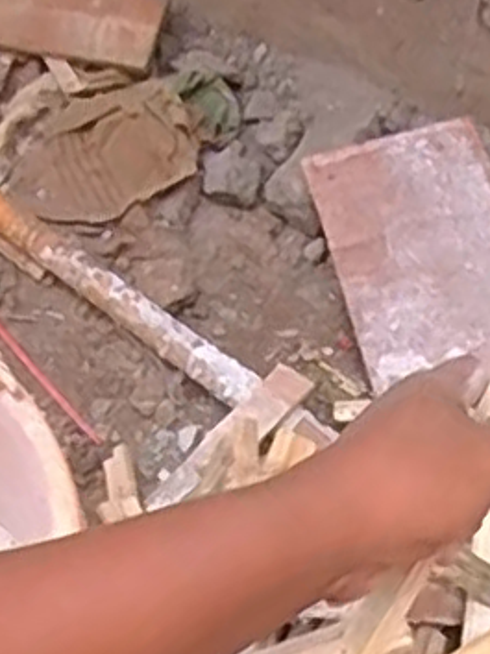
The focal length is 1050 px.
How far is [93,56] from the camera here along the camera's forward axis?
1.122 m

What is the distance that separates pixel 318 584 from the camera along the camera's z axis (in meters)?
0.352

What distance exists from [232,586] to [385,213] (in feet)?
2.283

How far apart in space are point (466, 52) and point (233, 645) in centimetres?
78.7

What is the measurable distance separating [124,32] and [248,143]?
0.180m

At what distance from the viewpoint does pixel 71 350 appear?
96.3cm

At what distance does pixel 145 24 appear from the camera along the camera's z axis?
1.129m

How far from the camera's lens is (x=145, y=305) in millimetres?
930

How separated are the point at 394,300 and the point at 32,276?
34.2 centimetres

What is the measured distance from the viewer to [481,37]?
39.40 inches

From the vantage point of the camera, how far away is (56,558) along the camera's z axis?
1.025 ft

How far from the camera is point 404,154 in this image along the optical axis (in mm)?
1000

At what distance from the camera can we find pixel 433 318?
0.932 m

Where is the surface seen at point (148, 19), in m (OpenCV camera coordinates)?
(-0.101, -0.318, 1.146)

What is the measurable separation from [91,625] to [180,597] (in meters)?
0.029

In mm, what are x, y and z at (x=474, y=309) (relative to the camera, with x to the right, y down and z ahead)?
(200, -14, 935)

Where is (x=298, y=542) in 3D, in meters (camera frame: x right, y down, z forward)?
(0.017, 0.070, 0.336)
